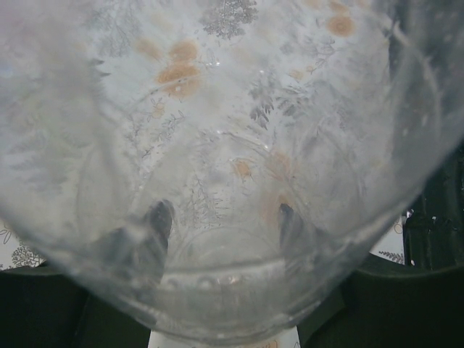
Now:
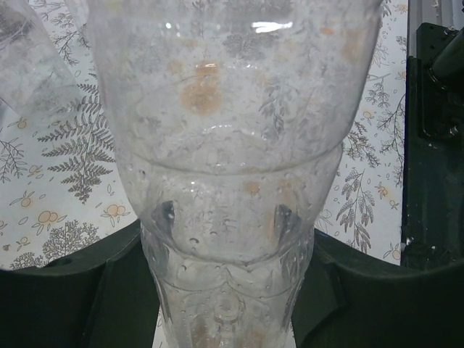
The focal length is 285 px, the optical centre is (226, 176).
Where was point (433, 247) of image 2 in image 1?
[434, 218]
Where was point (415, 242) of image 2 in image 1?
[415, 214]
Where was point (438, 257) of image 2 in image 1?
[439, 227]
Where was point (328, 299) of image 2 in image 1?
on the gripper
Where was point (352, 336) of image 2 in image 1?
on the gripper
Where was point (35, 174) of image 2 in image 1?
out of view
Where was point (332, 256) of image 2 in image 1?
on the gripper
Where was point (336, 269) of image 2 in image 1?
on the gripper
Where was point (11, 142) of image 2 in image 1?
out of view
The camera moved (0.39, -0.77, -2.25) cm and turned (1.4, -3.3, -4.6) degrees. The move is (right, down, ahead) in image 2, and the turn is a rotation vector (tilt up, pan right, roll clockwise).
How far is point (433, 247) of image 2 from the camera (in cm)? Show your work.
In image 1: (434, 218)
Lens distortion: small
With the camera's turn undone = (434, 218) rotated by (-1.4, 3.3, 4.6) degrees = (457, 245)
Shift in x = 457 - 433 = 24 px
Pixels from centre = 457 - 226 = 231 px
Depth = (focal length * move right - pixels from centre * move ahead) / shift = (285 * 0.39 - 231 * (-2.25)) / 24 = (111.15 - (-519.75)) / 24 = 630.9 / 24 = 26.3 cm
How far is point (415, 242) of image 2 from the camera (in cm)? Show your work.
In image 1: (415, 214)
Lens distortion: small
With the camera's turn undone = (415, 214) rotated by (-1.4, 3.3, 4.6) degrees = (436, 239)
Shift in x = 436 - 415 = 21 px
Pixels from centre = 436 - 226 = 210 px
Depth = (focal length * move right - pixels from centre * move ahead) / shift = (285 * 0.39 - 210 * (-2.25)) / 21 = (111.15 - (-472.5)) / 21 = 583.65 / 21 = 27.8 cm
